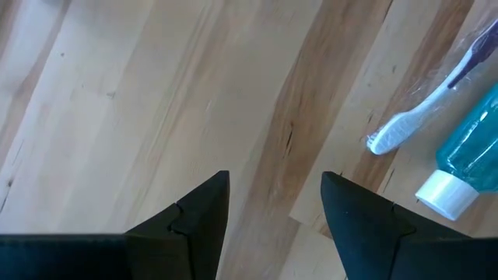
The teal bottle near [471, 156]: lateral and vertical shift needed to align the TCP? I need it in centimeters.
11.2 right; 0.1 up

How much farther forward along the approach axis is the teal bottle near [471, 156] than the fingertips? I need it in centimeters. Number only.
3.1

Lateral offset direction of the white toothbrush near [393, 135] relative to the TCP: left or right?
right

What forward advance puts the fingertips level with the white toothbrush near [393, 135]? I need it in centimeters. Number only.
5.5

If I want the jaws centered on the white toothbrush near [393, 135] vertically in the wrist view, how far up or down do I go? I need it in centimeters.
0.5 up

